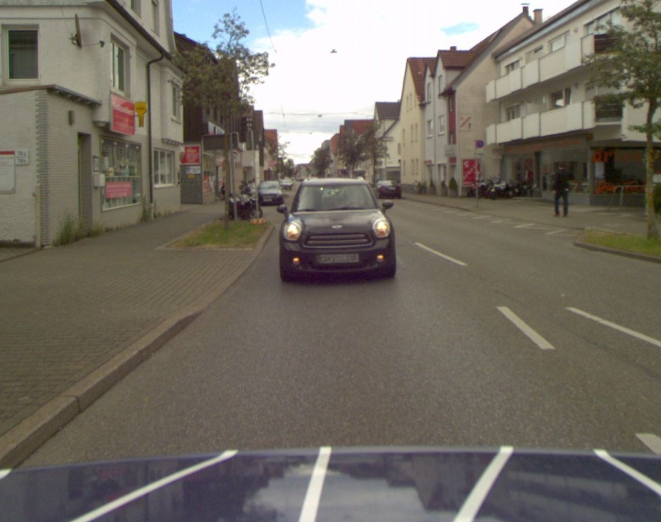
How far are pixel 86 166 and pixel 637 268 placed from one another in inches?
496

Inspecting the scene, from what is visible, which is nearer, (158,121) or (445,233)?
(445,233)

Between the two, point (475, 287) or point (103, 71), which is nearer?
point (475, 287)

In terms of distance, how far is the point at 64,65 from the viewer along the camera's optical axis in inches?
515

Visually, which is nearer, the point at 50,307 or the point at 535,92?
the point at 50,307

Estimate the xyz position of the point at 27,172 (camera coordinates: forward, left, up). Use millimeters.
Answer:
(11108, 6392, 1886)

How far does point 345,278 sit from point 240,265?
98.9 inches

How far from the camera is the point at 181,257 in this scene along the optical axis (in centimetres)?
1132

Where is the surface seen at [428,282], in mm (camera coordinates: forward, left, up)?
(8447, -1511, -295)

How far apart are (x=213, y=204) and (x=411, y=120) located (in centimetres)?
2401

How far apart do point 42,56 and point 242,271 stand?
8563mm

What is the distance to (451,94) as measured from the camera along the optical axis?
36062mm

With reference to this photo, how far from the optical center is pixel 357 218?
882 cm

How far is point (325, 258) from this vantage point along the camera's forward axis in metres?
8.09

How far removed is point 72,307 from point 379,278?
4463mm

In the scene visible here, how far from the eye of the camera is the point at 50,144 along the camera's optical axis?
1118 cm

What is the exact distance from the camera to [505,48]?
109ft

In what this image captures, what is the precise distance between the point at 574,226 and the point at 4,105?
15.8 m

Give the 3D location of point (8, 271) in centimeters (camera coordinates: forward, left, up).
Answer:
(967, 575, -15)

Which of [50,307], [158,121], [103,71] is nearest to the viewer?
[50,307]

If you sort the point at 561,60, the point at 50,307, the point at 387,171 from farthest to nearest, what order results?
the point at 387,171
the point at 561,60
the point at 50,307

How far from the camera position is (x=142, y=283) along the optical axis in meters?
8.76

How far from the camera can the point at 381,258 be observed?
828 cm
